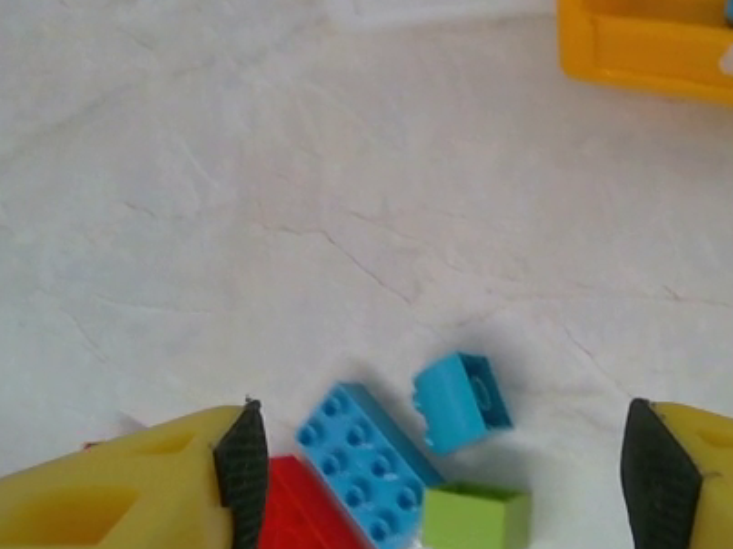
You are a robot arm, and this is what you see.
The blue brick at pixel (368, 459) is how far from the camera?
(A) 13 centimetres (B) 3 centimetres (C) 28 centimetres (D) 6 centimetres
C
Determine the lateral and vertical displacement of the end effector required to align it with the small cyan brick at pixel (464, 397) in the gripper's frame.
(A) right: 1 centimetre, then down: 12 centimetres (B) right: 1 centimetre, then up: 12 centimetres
A
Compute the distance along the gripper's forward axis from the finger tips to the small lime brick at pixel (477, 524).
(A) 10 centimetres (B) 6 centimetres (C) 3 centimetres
A
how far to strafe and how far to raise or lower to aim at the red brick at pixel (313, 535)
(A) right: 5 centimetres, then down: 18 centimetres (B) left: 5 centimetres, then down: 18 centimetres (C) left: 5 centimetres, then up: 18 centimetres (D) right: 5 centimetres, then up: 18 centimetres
B
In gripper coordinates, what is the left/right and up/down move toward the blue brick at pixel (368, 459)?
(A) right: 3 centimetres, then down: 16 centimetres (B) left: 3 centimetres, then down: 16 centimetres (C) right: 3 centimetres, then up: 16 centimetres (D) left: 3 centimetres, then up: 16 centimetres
B
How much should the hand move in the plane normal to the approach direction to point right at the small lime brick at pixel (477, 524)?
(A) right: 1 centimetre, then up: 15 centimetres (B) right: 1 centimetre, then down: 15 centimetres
B
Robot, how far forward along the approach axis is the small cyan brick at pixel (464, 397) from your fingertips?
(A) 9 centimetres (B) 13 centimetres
B
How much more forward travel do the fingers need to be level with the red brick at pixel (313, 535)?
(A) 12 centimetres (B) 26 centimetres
A
